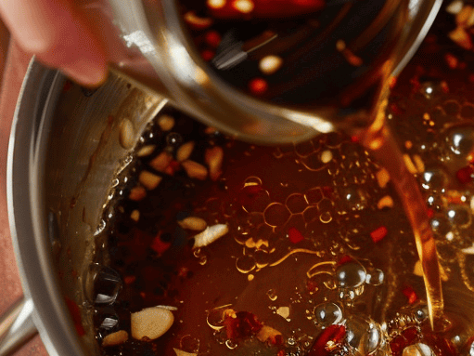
- What distance separates the surface at x=198, y=157 from the dried red chili pepper at x=265, y=4? Give it in metres. Round it. Tell me briefly.
- The distance is about 0.10 m.
- Distance between the surface at x=144, y=314 and the surface at x=222, y=25 please
Give it in metres. Round it. Tell me briefly.
- They're about 0.11 m apart.
- the surface at x=144, y=314 further than 0.66 m from cam
Return a boolean.
- false
- What's the range from the camera to the dried red chili pepper at x=265, y=4? Give it in metres. Round it. Tell me briefly.
- About 0.39 m from the camera.
- Tell me the distance from the viewpoint to the surface at x=222, y=25. Give it in metres. Round it. Tell me briefly.
- That's 0.38 m.
- Are the camera and the surface at x=305, y=8 separated by more than 0.81 m? Return a boolean.
- false
- From where this photo was taken, how far away is the surface at x=198, y=157? Give it in metres. Round it. Tell me briefly.
- Roughly 0.47 m from the viewpoint.
